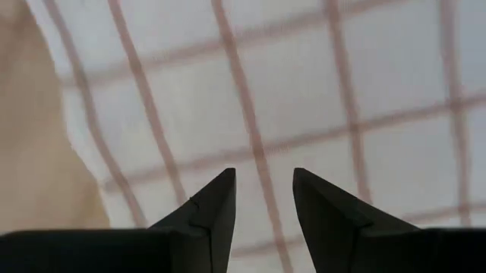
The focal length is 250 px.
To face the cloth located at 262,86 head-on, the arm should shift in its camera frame up.
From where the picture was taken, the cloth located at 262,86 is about 0.152 m away.
